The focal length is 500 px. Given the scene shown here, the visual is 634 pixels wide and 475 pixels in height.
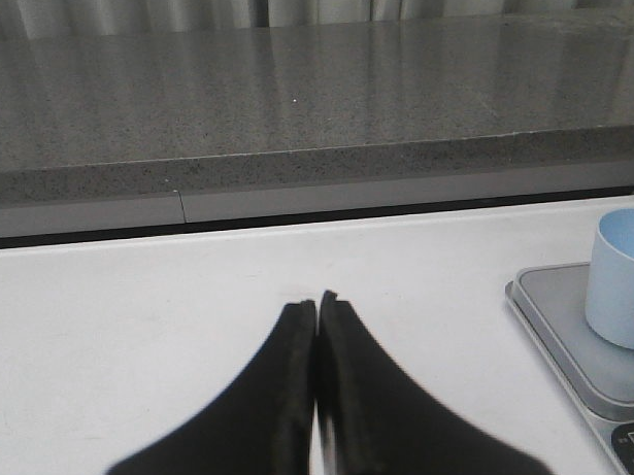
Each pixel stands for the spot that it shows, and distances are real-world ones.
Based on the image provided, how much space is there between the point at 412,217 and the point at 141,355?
331mm

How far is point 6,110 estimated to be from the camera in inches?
26.46

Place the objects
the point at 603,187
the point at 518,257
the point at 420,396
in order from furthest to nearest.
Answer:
the point at 603,187, the point at 518,257, the point at 420,396

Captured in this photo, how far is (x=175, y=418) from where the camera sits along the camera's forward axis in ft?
1.253

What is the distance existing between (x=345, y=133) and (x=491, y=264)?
21.2cm

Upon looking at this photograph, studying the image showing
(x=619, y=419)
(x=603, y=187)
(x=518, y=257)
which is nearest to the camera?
(x=619, y=419)

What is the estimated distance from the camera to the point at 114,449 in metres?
0.363

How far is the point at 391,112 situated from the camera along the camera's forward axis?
0.620m

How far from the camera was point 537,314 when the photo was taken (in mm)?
406

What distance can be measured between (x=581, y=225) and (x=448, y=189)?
150mm

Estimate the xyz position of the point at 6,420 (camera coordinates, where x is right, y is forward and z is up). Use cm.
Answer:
(-23.1, 38.5, -13.7)

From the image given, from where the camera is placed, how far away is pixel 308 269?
0.523 meters

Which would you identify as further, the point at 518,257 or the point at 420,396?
the point at 518,257

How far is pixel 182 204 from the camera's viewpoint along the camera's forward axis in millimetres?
566

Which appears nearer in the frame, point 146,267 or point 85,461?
point 85,461

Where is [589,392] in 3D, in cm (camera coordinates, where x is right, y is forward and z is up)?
(18.1, 34.4, -10.3)

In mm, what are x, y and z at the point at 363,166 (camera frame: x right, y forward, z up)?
(51, 555, 79)

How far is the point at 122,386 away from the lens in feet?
1.336

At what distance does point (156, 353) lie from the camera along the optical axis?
1.426 ft

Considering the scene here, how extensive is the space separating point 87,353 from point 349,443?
0.426 m

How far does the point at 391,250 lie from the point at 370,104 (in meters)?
0.213

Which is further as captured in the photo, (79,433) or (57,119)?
(57,119)

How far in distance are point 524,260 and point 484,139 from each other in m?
0.137
